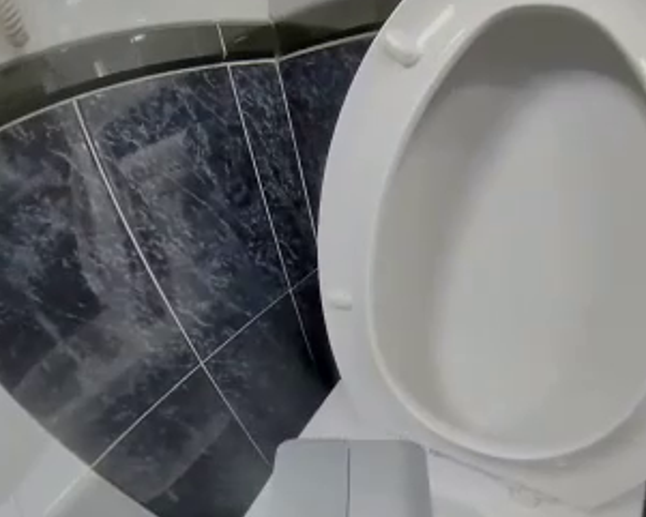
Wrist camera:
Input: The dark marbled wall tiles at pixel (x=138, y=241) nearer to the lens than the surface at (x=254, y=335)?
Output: Yep
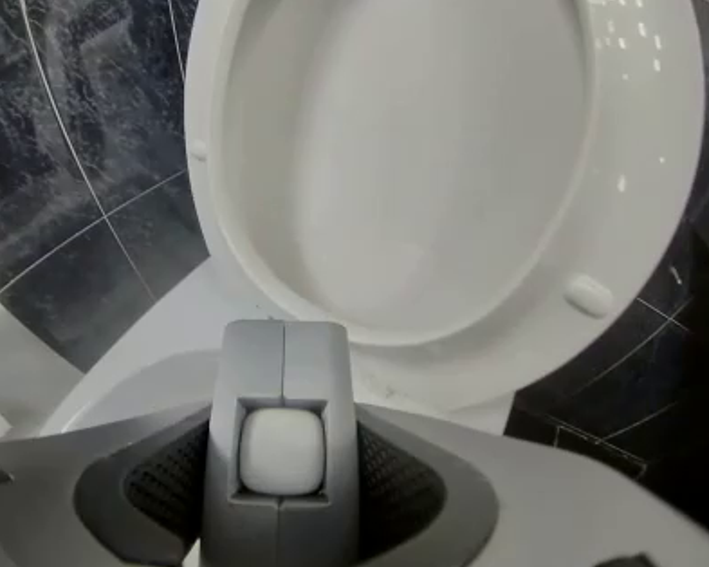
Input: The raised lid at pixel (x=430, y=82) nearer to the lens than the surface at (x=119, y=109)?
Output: Yep
